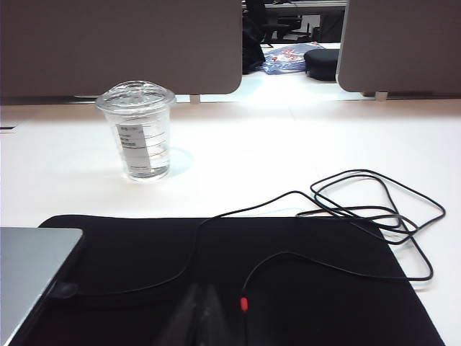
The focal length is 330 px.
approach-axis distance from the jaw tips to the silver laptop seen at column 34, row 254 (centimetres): 14.3
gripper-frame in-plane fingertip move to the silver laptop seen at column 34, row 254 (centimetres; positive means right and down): -17.0, 13.0
